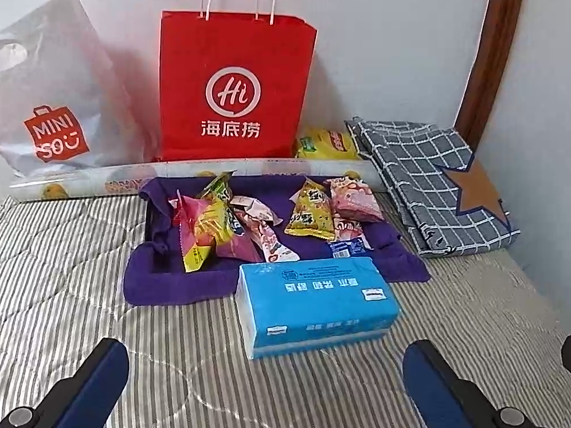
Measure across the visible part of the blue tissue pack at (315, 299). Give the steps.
True size ≈ 9.3 cm
Endpoints: (310, 260), (323, 347)
Apparent size = √((323 − 310)² + (347 − 260)²) = 88 px
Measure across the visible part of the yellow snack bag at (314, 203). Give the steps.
True size ≈ 7.3 cm
Endpoints: (309, 235), (318, 184)
Apparent size = √((318 − 309)² + (235 − 184)²) = 52 px
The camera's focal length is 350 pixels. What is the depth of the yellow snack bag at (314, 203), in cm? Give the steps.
Distance = focal length × true size / apparent size = 350 × 7.3 / 52 = 49.1 cm
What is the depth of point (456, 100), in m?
0.71
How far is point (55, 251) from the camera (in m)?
0.42
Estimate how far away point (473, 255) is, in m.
0.52
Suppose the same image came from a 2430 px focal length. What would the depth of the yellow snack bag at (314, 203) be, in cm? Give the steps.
Distance = focal length × true size / apparent size = 2430 × 7.3 / 52 = 341.1 cm
